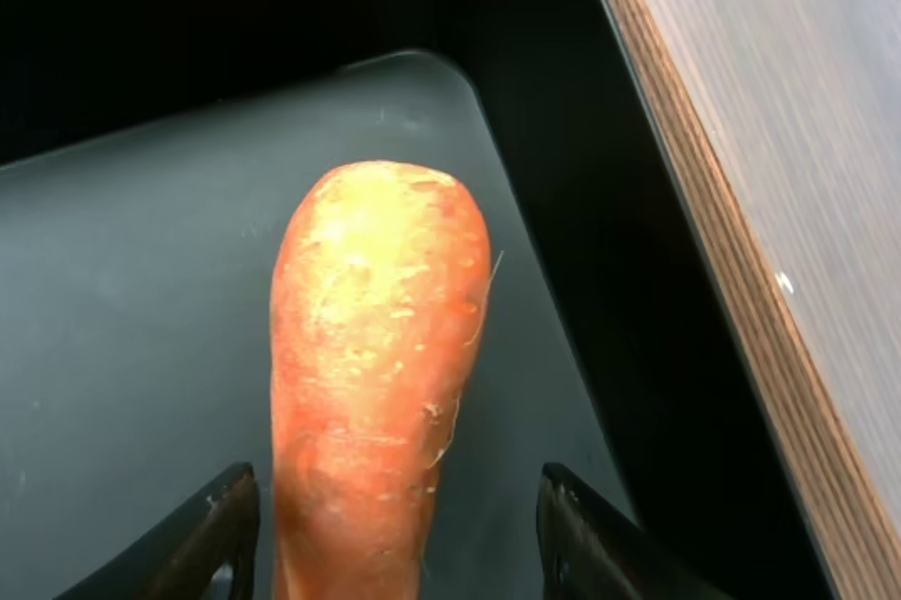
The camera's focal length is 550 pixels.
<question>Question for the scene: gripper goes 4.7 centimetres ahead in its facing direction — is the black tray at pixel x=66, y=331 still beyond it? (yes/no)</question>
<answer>No.</answer>
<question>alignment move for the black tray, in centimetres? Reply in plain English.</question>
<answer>Go 7.1 centimetres to the left and 1.5 centimetres up.</answer>
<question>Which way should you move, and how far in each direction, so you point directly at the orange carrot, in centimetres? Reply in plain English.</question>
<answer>You'd go 0.3 centimetres to the left and 2.5 centimetres up.</answer>
